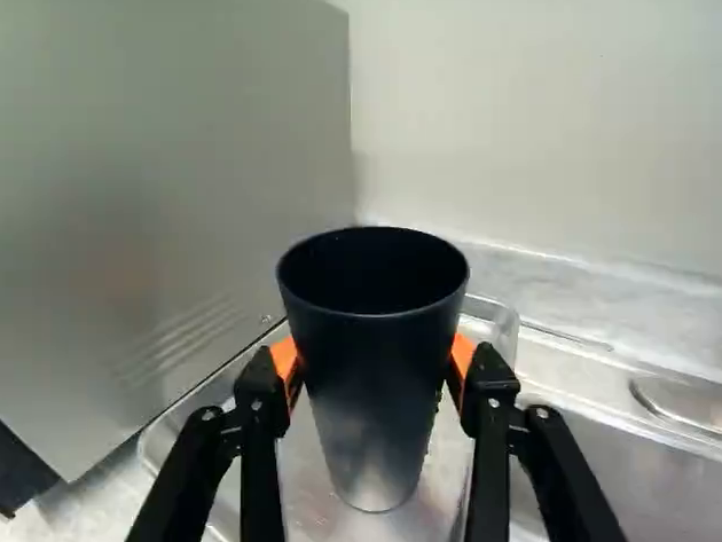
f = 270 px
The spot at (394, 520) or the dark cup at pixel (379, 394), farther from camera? spot at (394, 520)
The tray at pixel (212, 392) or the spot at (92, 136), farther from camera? tray at pixel (212, 392)
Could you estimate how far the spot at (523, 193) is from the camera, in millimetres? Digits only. 328
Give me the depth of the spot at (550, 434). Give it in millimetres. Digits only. 101
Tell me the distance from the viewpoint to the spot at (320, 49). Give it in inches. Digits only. 10.4
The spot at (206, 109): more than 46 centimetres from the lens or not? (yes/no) no
